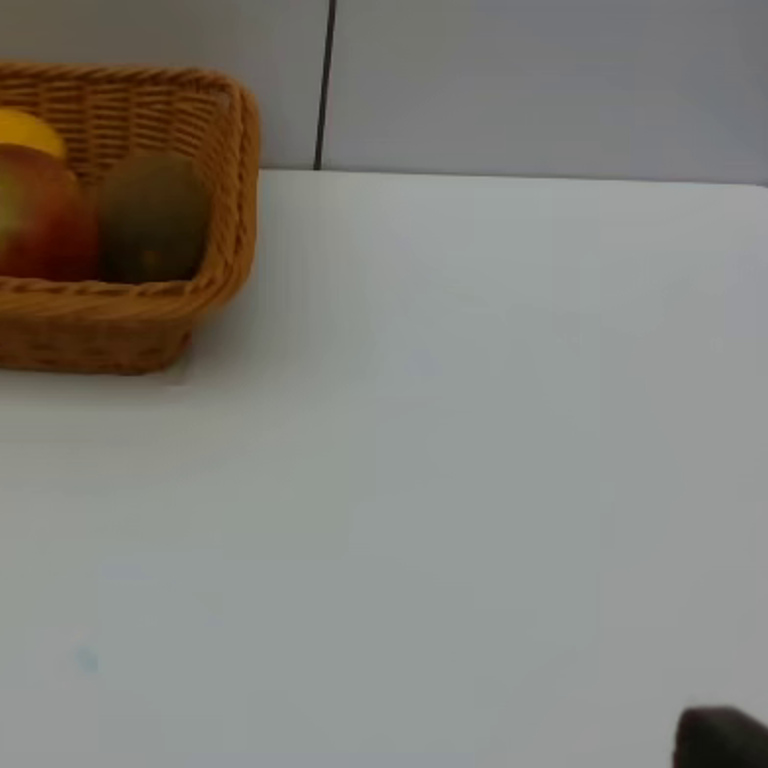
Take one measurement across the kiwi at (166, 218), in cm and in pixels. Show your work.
Real span: about 5.1 cm
Opposite edges: (100, 218), (208, 218)
Span in pixels = 208 - 100 = 108 px
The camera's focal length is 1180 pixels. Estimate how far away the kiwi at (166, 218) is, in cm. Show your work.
Depth = focal length * real span / span in pixels = 1180 * 5.1 / 108 = 55.7 cm
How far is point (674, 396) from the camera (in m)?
0.558
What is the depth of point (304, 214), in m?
0.653
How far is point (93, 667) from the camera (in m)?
0.447
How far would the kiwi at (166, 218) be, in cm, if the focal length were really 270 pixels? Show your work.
Depth = focal length * real span / span in pixels = 270 * 5.1 / 108 = 12.8 cm
